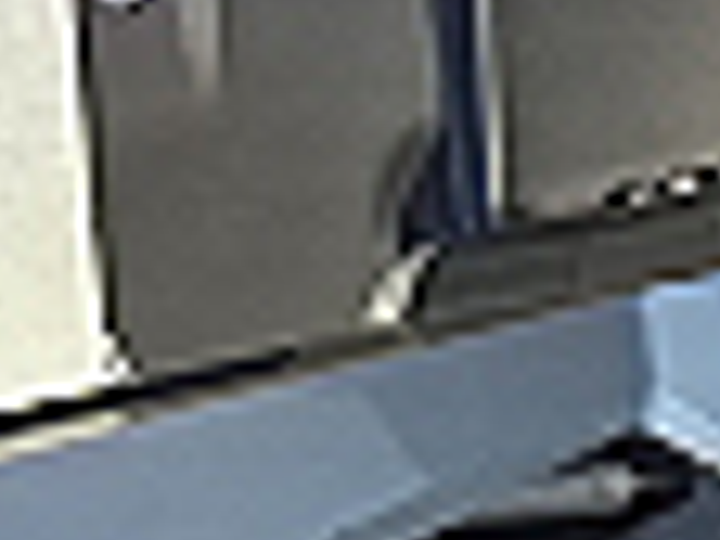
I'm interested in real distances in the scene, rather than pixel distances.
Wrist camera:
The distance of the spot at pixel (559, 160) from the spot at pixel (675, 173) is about 5.6 cm.
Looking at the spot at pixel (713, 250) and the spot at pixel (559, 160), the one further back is the spot at pixel (559, 160).
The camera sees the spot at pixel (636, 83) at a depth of 47.6 cm.
